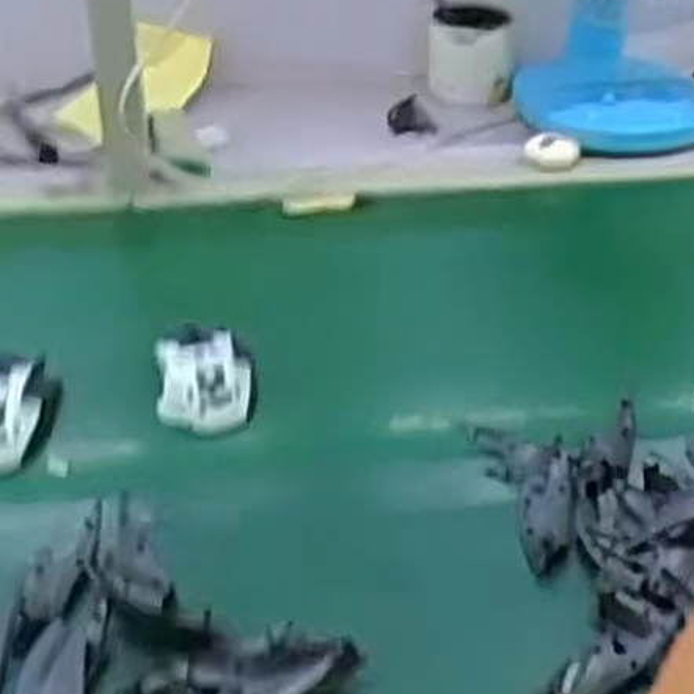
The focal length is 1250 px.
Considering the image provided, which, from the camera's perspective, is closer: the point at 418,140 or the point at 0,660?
the point at 0,660

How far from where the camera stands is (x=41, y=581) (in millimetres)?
760

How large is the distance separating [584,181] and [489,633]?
551 mm

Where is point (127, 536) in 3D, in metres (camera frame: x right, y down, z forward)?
(-0.132, 0.114, 0.798)

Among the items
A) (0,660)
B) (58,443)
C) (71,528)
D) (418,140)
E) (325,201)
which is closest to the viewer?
(0,660)

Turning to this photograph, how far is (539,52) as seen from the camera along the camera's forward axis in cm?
140.9

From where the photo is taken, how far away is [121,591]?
74.6 cm

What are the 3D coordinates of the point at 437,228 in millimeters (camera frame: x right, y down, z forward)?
(84, -110, 1158)

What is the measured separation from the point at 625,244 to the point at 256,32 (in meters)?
0.486

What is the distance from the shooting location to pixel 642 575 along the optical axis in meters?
0.742

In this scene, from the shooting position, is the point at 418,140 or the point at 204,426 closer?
the point at 204,426

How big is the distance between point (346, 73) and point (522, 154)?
0.957 feet

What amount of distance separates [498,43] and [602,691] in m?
0.869

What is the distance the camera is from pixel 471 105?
135.9 centimetres

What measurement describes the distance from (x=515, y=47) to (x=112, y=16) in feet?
1.538

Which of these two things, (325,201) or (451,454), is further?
(325,201)

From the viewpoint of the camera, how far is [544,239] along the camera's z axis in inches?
46.44

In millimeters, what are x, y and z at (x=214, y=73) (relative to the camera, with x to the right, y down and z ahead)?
(-150, -311, 1420)

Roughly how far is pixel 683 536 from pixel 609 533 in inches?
1.78

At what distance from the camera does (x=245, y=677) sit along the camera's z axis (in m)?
0.692

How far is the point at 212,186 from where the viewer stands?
116.1 cm

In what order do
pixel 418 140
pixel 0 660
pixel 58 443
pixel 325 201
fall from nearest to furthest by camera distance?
pixel 0 660 → pixel 58 443 → pixel 325 201 → pixel 418 140

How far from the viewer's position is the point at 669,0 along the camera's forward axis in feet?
4.057
